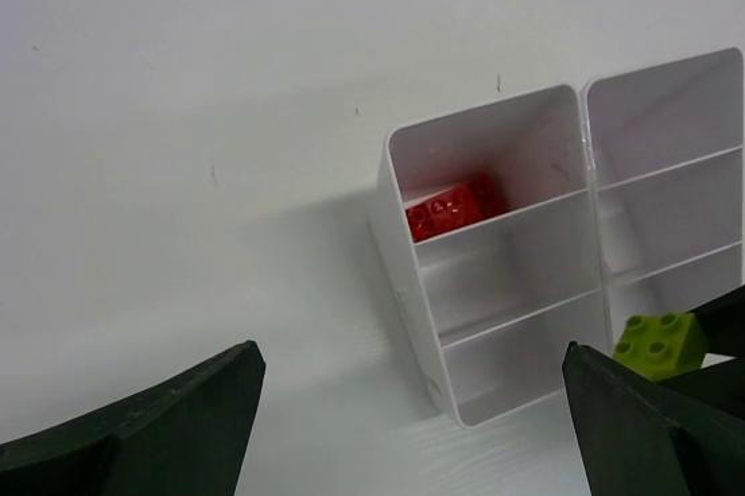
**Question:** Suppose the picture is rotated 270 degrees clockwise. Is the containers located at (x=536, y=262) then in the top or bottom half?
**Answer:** top

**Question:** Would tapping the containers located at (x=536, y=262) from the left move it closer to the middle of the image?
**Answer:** no

